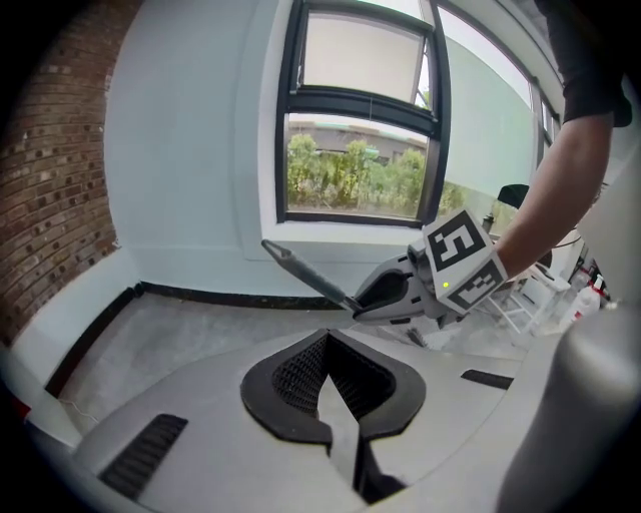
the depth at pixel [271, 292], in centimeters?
70.0 centimeters

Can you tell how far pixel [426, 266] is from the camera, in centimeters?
15.6 centimeters

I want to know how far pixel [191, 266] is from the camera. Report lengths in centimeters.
61.9 centimeters

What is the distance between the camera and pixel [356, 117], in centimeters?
63.9 centimeters

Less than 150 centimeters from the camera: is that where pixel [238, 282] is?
Yes

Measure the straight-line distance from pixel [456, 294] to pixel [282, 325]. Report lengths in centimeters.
71.1 centimeters

